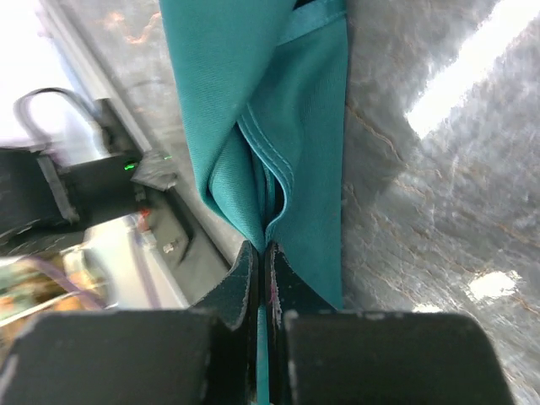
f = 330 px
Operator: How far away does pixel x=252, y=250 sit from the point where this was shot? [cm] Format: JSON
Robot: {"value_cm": 13}
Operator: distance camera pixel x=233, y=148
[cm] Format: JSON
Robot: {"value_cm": 12}
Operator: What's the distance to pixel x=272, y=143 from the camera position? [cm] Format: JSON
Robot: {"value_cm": 13}
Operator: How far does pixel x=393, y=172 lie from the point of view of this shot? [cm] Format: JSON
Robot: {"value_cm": 14}
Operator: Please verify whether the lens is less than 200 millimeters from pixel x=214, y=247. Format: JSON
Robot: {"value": false}
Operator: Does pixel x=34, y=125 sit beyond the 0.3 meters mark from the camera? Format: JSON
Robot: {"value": true}
